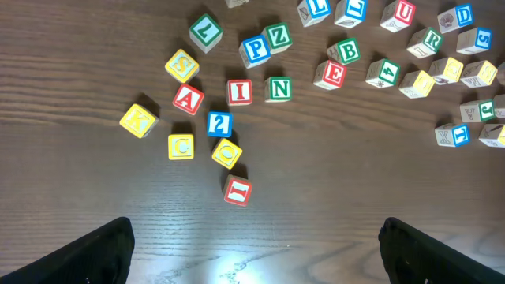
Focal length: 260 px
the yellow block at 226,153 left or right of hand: Left
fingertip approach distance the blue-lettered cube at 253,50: 26.9 centimeters
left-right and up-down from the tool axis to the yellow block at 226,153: Left 3.4 centimeters, down 8.2 centimeters
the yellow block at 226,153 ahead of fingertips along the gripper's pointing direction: 21.3 centimeters
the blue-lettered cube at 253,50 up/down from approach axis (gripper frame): Up 3.5 centimeters
